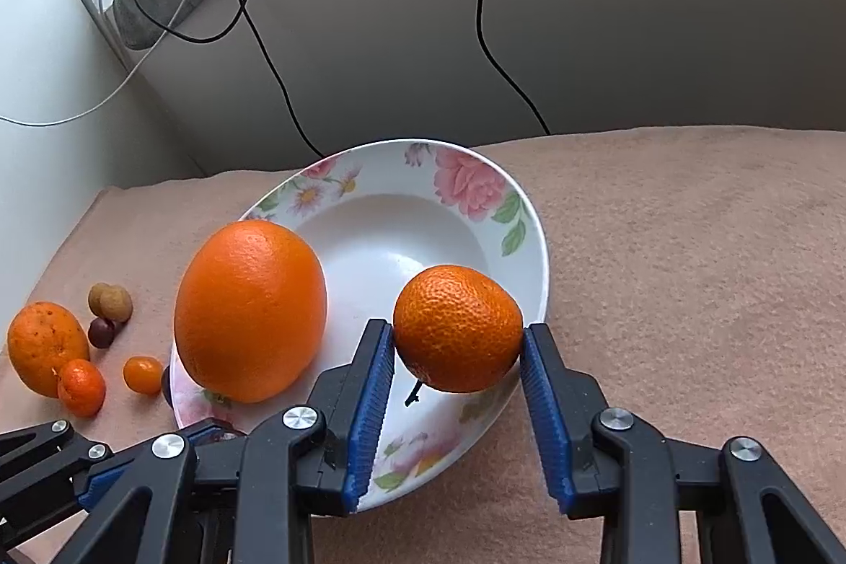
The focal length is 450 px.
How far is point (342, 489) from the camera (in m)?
0.062
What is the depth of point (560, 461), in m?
0.069
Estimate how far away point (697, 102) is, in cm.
33.5
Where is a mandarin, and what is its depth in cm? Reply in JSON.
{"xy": [456, 328], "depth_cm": 10.9}
